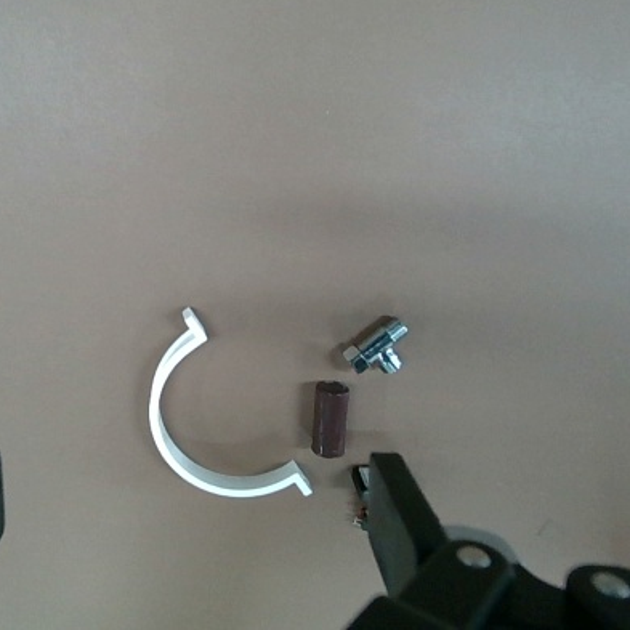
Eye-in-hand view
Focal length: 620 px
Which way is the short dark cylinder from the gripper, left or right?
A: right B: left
A
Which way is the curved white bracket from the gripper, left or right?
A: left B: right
B
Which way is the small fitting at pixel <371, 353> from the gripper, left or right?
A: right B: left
A
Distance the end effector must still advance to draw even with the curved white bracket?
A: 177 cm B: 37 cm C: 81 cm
B
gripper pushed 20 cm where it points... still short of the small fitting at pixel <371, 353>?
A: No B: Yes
B
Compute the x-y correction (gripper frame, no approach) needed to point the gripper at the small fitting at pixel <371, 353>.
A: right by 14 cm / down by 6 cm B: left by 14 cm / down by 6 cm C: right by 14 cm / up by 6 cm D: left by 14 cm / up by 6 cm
A
